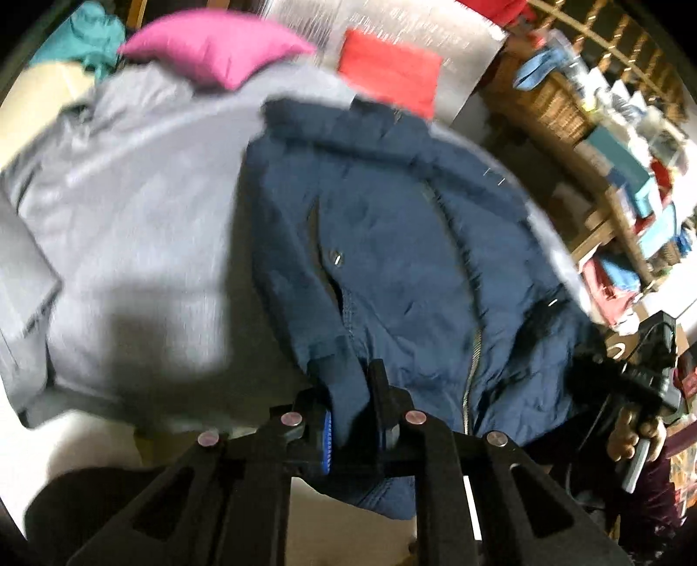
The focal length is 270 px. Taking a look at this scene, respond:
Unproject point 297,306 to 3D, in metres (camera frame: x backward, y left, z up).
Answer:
(-0.118, 0.023, -0.004)

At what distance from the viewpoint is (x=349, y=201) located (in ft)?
0.83

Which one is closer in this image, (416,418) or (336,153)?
(416,418)

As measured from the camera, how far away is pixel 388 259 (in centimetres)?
23.1

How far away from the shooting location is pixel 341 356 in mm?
106

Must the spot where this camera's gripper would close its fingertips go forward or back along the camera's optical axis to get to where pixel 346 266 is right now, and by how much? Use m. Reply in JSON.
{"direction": "forward", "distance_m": 0.078}

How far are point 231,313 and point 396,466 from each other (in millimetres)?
164

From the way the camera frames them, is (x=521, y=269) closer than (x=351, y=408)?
No

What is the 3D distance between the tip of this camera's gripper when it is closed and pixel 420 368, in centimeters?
8.0

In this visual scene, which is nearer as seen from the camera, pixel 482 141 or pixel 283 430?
pixel 283 430

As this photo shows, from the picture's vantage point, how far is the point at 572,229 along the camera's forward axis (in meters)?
0.70

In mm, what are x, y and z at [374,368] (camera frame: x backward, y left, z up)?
(-109, -11, -29)

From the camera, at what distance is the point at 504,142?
1.03 metres

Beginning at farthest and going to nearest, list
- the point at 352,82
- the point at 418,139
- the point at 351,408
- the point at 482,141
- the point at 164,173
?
1. the point at 482,141
2. the point at 352,82
3. the point at 418,139
4. the point at 164,173
5. the point at 351,408

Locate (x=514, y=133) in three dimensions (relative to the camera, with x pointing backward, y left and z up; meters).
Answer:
(-0.956, -0.833, 0.832)

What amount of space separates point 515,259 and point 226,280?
0.36 metres

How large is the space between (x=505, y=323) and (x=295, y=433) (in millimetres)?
252

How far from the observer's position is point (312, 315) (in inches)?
4.54

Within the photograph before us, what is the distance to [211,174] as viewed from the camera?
25.2 cm

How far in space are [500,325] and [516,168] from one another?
1203mm

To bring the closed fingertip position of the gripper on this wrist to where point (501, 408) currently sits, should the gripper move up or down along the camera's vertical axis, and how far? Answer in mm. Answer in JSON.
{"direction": "down", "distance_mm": 58}

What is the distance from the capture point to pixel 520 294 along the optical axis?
28.3 cm

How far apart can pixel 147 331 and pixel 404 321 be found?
0.20 m

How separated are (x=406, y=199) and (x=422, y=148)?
0.09m

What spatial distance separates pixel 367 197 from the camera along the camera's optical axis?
265 millimetres

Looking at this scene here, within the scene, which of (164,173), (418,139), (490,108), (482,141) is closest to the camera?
(164,173)

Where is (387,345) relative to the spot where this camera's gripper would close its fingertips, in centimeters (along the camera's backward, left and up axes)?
(-4.6, -2.6, 0.3)
